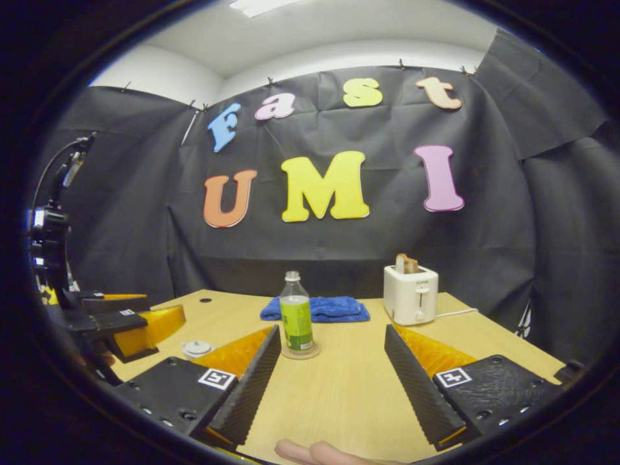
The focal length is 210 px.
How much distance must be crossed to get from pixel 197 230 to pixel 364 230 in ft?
3.023

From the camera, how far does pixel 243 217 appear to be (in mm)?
969

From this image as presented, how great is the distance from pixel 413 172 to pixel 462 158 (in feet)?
0.794

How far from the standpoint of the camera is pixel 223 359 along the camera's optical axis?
0.089m

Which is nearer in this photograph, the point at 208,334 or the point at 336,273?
the point at 208,334

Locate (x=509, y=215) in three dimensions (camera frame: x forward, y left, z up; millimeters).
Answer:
(532, -781, 87)

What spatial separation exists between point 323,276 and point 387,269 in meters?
0.269

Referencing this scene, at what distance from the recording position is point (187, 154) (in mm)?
1222

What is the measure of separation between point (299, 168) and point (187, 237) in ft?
2.677

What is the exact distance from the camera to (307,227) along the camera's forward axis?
0.846 m

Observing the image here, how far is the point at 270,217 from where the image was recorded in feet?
2.996

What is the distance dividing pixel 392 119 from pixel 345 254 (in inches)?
29.12

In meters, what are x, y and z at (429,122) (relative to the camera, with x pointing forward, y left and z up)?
(0.698, -0.522, 0.579)

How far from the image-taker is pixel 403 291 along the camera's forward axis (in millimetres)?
481

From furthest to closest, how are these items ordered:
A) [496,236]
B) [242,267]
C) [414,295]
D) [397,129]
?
[242,267] > [397,129] > [496,236] > [414,295]

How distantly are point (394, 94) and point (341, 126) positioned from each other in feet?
1.232

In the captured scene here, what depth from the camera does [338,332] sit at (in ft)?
1.670

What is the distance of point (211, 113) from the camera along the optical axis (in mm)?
1221

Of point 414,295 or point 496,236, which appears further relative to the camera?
point 496,236

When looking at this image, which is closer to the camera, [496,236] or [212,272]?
[496,236]

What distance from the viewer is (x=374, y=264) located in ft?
2.447

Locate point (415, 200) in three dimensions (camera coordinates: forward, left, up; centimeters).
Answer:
(70.4, -39.5, 14.1)

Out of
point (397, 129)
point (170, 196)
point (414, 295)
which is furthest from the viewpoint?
point (170, 196)
